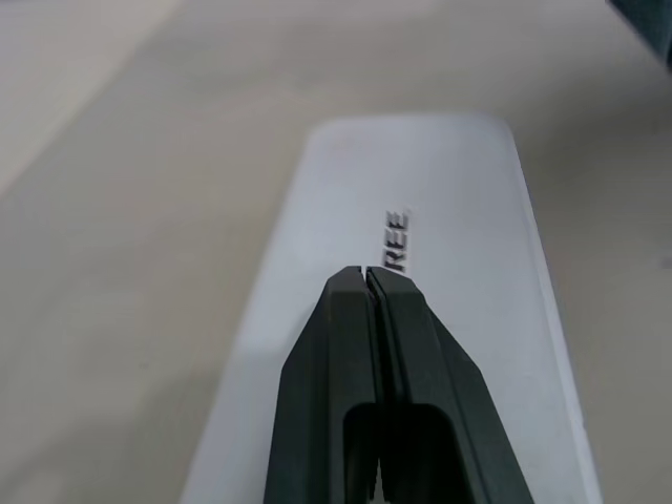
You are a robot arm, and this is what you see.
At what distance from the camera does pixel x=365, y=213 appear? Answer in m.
That's 0.13 m.
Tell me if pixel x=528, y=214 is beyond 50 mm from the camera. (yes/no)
yes
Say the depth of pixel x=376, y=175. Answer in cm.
Approximately 14 cm.
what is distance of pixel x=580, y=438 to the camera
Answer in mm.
That's 84 mm.
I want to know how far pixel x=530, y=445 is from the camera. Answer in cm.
Roughly 8 cm from the viewpoint.
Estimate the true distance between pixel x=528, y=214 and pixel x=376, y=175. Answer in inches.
About 2 in, straight-line.
